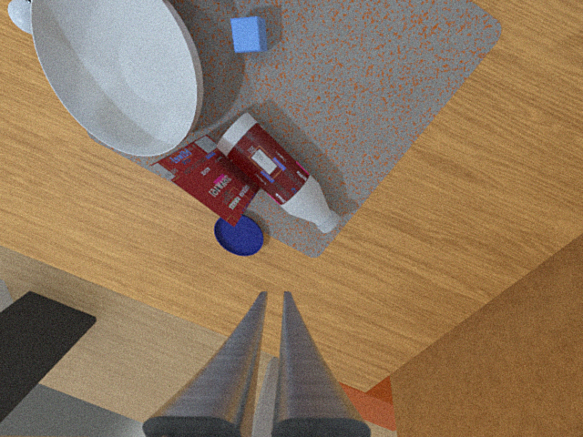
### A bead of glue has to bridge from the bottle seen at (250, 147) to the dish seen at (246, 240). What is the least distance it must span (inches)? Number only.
2.6

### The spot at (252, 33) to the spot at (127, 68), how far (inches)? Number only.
6.7

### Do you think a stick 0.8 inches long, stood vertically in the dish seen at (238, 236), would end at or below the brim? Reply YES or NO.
NO

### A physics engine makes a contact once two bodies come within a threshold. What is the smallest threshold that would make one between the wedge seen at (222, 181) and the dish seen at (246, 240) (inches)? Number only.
1.5

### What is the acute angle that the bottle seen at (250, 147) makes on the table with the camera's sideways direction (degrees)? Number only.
43

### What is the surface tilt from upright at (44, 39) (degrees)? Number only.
7

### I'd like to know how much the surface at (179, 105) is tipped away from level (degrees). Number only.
24

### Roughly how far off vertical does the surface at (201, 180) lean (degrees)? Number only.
0

